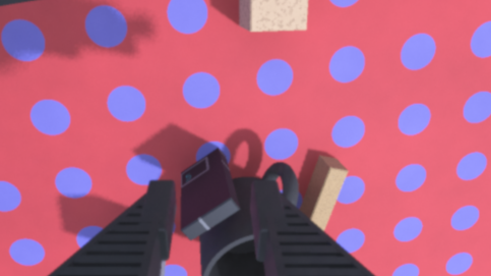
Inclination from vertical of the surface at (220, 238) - 1 deg
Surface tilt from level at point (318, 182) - 89 deg
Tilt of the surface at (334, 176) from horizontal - 1 deg
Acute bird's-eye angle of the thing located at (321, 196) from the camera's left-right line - 75 deg
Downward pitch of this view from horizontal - 64 deg
